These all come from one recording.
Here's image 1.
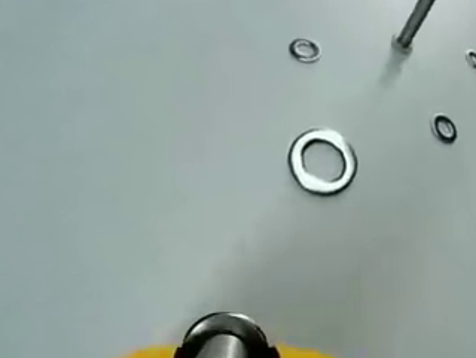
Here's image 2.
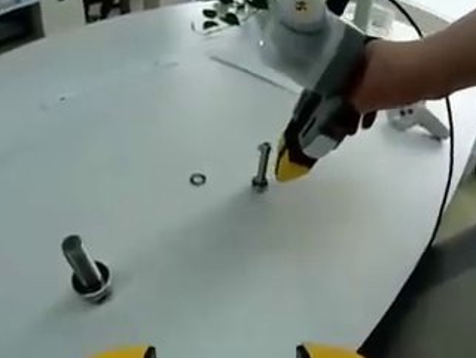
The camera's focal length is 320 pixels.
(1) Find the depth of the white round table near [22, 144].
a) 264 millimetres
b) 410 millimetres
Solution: b)
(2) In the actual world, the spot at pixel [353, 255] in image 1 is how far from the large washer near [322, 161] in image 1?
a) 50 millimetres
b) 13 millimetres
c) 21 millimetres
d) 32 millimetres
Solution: a)
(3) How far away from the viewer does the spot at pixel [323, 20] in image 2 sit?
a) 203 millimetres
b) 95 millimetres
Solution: a)
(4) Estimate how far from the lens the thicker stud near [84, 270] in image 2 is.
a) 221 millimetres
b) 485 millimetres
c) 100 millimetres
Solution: a)
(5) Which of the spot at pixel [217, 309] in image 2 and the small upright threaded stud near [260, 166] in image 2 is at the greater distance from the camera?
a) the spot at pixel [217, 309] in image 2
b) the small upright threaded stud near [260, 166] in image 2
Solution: b)
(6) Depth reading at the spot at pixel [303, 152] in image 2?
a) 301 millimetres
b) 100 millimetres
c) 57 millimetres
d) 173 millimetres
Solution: a)
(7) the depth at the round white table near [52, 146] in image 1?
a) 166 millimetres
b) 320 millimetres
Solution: a)
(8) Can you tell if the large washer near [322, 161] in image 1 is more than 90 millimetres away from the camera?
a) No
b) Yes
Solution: b)
